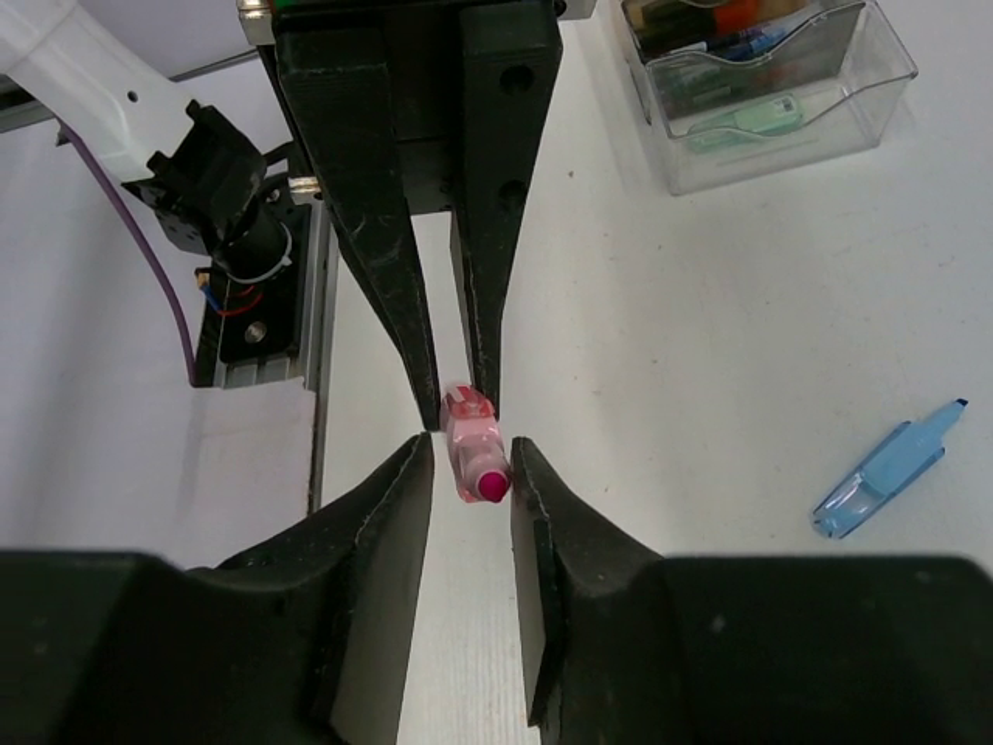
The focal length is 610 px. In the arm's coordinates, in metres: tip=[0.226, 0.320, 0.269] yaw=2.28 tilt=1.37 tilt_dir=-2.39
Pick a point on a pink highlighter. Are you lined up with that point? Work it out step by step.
Pink highlighter: at (481, 466)
Going straight down, the gripper lands at: (472, 450)
Gap right in the picture ~ 0.002 m
Gap up in the picture ~ -0.005 m
Picture right, in the arm's axes = (cos(yaw), sin(yaw)) = (cos(2.28), sin(2.28)) = (-0.651, 0.759)
Picture up, in the arm's axes = (-sin(yaw), cos(yaw)) = (-0.759, -0.651)
Move = gap right * picture right + gap up * picture up = 0.002 * (-0.651, 0.759) + (-0.005) * (-0.759, -0.651) = (0.002, 0.005) m
New position = tip + move = (0.226, 0.320) + (0.002, 0.005) = (0.228, 0.325) m
Length of the move = sqrt(0.002**2 + 0.005**2) = 0.005 m
Lined up (within 0.02 m)? 0.005 < 0.02, so yes
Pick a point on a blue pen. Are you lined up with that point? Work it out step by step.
Blue pen: at (911, 449)
Going straight down, the gripper lands at: (472, 450)
Gap right in the picture ~ 0.197 m
Gap up in the picture ~ 0.072 m
Picture right, in the arm's axes = (cos(yaw), sin(yaw)) = (cos(2.28), sin(2.28)) = (-0.651, 0.759)
Picture up, in the arm's axes = (-sin(yaw), cos(yaw)) = (-0.759, -0.651)
Move = gap right * picture right + gap up * picture up = 0.197 * (-0.651, 0.759) + 0.072 * (-0.759, -0.651) = (-0.183, 0.103) m
New position = tip + move = (0.226, 0.320) + (-0.183, 0.103) = (0.043, 0.423) m
Length of the move = sqrt((-0.183)**2 + 0.103**2) = 0.210 m
Lined up (within 0.02 m)? 0.210 >= 0.02, so no
